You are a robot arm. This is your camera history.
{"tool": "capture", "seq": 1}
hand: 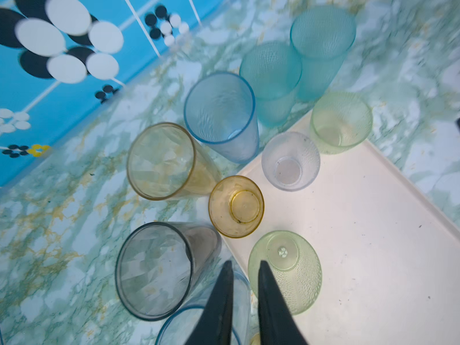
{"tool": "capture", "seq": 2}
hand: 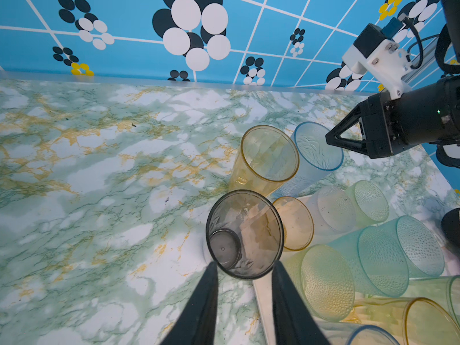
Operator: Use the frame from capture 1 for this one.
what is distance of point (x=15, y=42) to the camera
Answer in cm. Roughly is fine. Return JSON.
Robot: {"result_cm": 32}
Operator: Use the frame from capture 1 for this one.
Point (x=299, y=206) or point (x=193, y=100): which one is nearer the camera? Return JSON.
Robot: {"result": "point (x=193, y=100)"}
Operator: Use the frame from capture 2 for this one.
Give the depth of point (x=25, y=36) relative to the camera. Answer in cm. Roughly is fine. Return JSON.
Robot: {"result_cm": 35}
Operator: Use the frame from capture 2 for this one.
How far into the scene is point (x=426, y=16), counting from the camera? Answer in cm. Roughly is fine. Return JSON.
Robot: {"result_cm": 47}
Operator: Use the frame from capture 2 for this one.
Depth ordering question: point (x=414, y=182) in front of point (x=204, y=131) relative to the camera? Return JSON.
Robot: {"result": false}
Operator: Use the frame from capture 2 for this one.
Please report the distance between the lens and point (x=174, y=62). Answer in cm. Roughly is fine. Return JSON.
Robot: {"result_cm": 44}
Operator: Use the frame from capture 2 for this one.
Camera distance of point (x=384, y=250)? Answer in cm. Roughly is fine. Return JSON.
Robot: {"result_cm": 25}
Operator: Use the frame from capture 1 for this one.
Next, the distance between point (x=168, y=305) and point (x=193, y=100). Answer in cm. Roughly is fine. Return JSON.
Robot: {"result_cm": 21}
